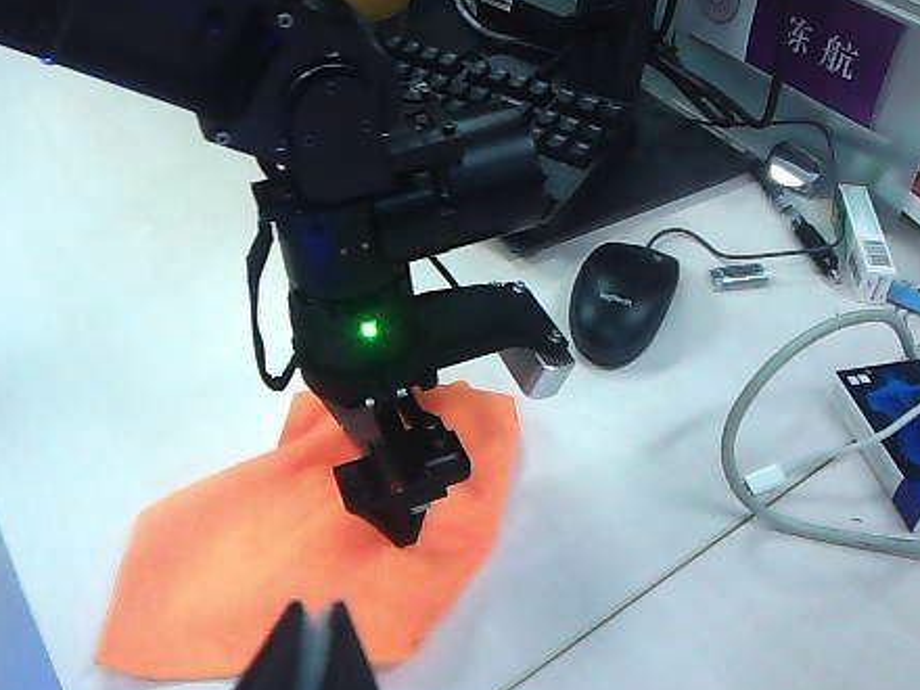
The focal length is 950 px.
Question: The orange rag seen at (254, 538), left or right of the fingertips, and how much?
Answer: Left 7.6cm

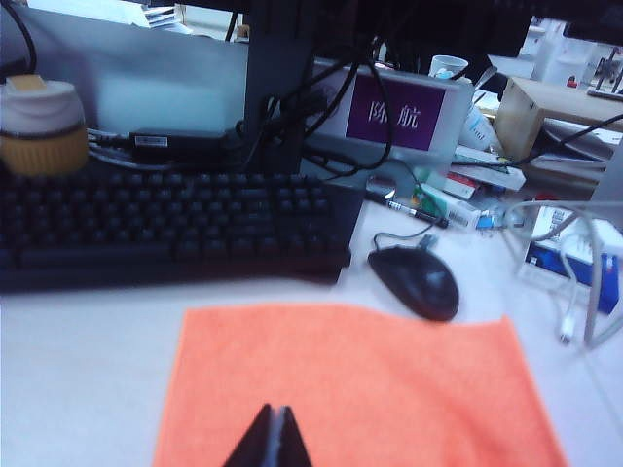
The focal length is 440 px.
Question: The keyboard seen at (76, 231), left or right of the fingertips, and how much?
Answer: Left 20.5cm

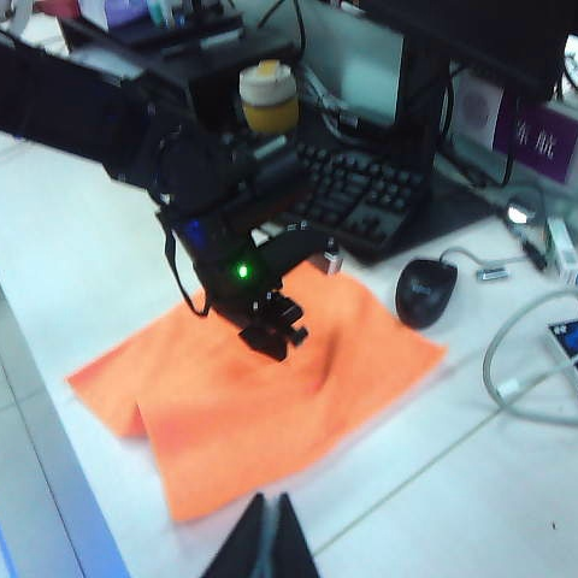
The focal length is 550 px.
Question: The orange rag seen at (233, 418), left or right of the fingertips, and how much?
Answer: Left 8.1cm

